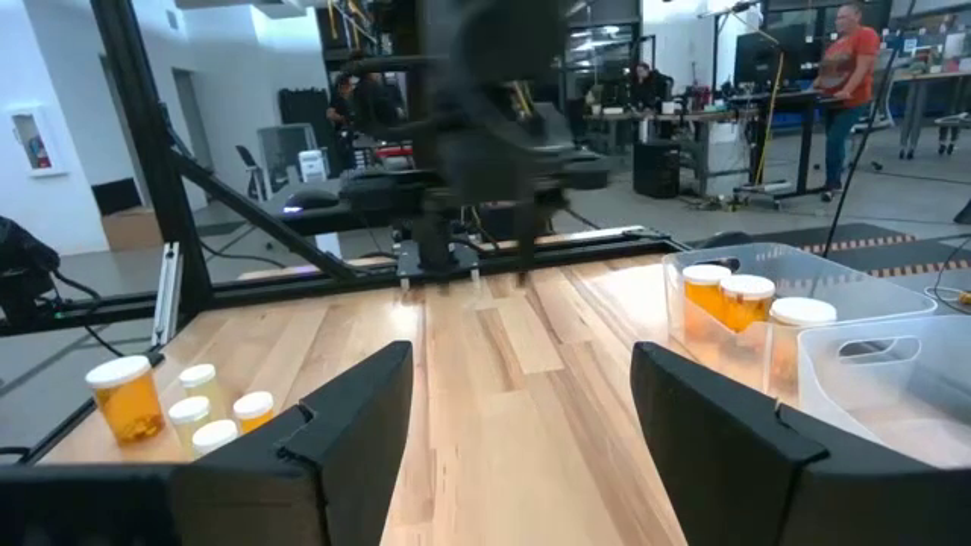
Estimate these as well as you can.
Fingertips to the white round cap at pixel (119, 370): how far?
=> 445 mm
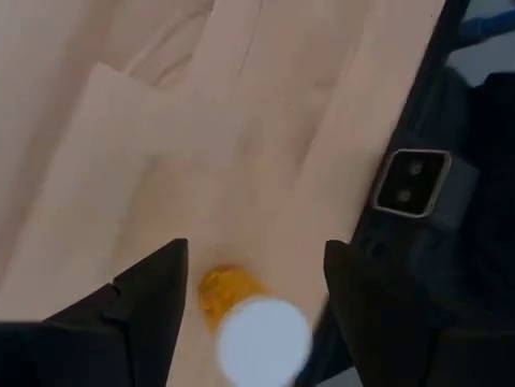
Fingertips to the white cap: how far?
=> 69 mm
